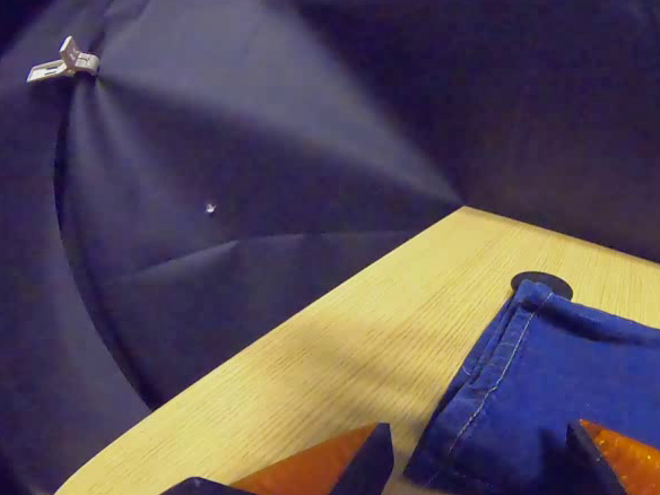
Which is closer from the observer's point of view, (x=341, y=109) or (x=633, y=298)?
(x=633, y=298)

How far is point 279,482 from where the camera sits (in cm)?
9.3

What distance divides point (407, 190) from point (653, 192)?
290mm

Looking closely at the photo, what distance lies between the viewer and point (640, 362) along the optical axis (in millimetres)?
162

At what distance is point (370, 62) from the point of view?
35.5cm

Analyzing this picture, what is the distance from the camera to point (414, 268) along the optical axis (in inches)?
13.25

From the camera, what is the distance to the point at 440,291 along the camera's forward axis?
0.981 ft

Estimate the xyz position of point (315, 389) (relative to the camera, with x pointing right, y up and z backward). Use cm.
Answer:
(-1.6, -10.1, -22.0)

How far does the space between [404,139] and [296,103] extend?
0.14m

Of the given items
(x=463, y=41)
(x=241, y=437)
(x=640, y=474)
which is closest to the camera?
(x=640, y=474)

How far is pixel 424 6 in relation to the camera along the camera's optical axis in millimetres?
271

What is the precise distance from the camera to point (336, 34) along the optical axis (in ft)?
1.15

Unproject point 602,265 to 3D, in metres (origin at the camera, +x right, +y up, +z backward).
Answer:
(0.269, -0.018, -0.286)

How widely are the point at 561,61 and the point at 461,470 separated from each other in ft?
1.13

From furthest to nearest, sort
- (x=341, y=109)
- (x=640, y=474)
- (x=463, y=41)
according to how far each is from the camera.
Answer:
(x=341, y=109)
(x=463, y=41)
(x=640, y=474)

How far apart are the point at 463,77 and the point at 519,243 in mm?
209

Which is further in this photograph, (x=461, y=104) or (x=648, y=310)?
(x=461, y=104)

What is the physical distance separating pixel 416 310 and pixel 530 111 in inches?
9.06

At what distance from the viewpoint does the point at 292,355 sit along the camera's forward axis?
25.2 cm

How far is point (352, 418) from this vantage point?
194 mm

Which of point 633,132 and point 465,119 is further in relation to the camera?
point 465,119

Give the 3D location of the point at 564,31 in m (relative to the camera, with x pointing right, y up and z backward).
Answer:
(0.162, 0.209, -0.200)

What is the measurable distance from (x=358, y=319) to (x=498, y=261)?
157mm
